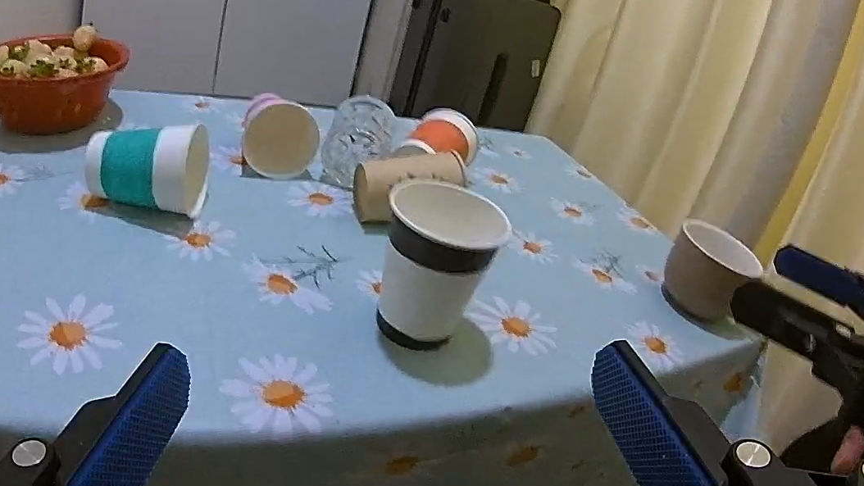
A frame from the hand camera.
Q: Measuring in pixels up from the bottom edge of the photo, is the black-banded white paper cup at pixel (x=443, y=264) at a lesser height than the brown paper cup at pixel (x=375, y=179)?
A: Yes
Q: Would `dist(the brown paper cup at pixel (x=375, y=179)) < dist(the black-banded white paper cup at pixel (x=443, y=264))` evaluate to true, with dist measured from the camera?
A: No
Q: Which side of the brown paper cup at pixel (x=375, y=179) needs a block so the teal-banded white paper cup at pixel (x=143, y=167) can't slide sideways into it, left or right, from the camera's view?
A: Left
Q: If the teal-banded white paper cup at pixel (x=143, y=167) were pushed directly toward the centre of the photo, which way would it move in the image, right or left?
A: Right
